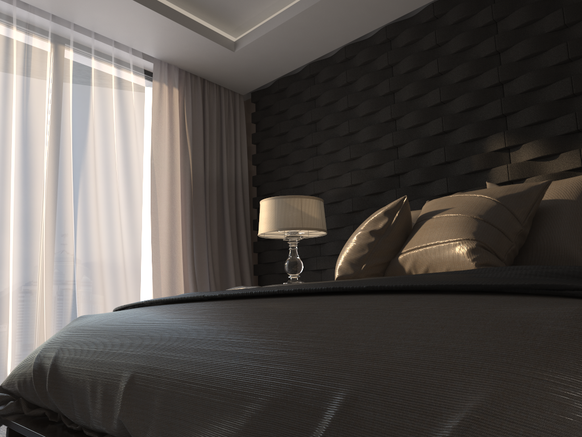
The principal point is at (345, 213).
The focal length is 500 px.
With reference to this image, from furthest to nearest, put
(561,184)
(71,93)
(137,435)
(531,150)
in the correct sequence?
(71,93)
(531,150)
(561,184)
(137,435)

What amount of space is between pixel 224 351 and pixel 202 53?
3435 mm

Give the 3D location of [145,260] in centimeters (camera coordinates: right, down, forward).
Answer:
(-148, 35, 367)

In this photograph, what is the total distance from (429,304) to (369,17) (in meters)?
3.08

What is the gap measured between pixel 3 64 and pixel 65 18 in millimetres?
545

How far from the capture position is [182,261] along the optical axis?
3.83 metres

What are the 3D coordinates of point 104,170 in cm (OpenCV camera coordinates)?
(-170, -30, 351)

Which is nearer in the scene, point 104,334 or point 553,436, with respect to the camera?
point 553,436

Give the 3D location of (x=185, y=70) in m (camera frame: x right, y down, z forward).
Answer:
(-1.34, -1.19, 4.17)

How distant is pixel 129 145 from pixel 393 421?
3.54 meters

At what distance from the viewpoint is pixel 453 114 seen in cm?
316

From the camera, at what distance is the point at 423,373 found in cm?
66

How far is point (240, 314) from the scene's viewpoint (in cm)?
106

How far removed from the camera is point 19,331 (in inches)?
117

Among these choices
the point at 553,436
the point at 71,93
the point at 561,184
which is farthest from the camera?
the point at 71,93

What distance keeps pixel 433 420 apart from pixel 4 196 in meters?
3.14

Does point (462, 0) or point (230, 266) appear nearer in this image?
point (462, 0)

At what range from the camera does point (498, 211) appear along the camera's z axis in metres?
1.92

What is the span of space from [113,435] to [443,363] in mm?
858

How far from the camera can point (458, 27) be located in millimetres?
3213

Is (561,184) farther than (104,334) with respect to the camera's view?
Yes

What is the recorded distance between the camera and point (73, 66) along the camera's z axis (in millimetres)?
3441

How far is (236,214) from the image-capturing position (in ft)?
14.7
